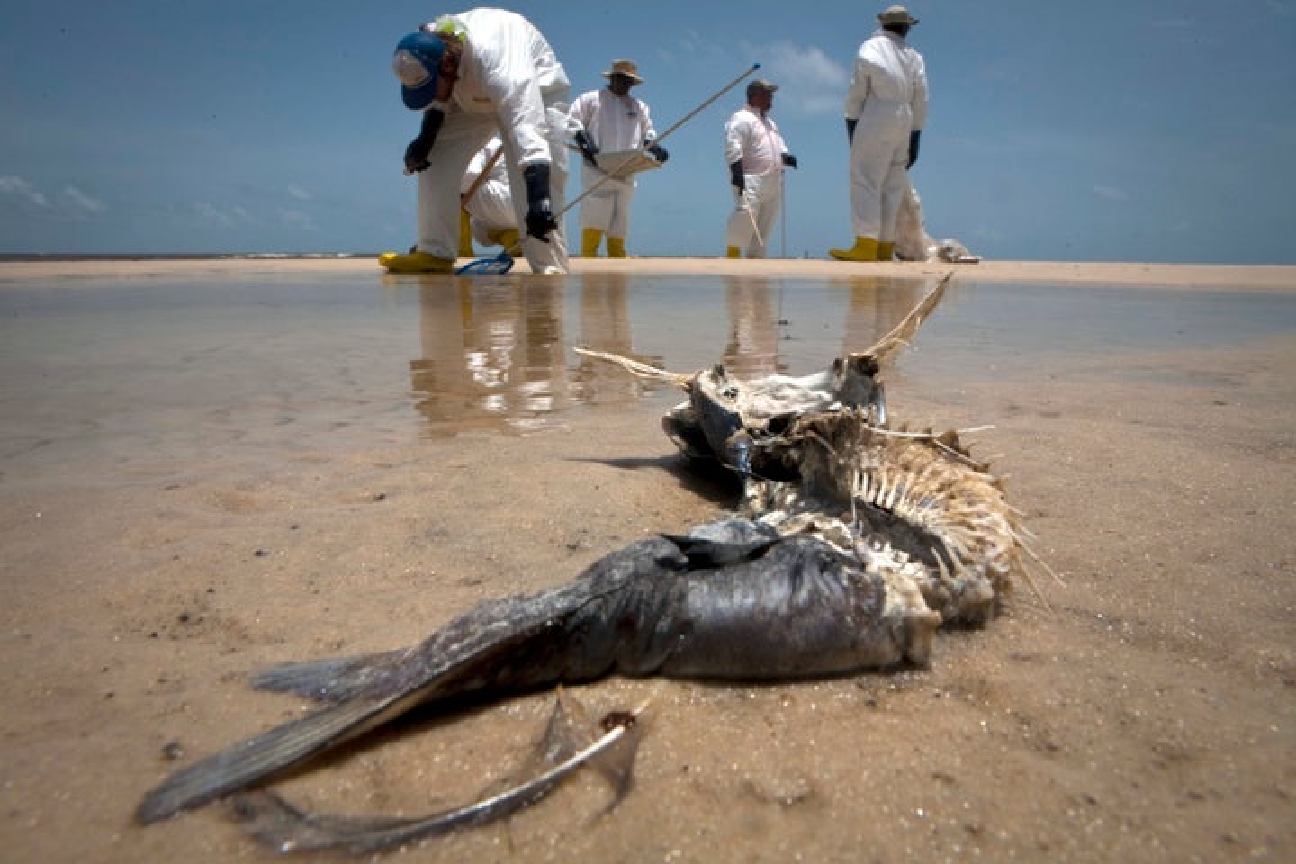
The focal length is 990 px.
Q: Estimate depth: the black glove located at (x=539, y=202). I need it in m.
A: That's 4.284 m.
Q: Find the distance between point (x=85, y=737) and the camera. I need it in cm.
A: Roughly 107.5 cm from the viewpoint.
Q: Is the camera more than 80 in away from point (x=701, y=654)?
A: nope
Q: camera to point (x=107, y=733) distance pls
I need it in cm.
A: Around 107.8 cm.
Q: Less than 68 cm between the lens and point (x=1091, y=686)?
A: nope
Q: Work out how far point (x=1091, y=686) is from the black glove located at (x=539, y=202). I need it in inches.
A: My estimate is 139.5 in.
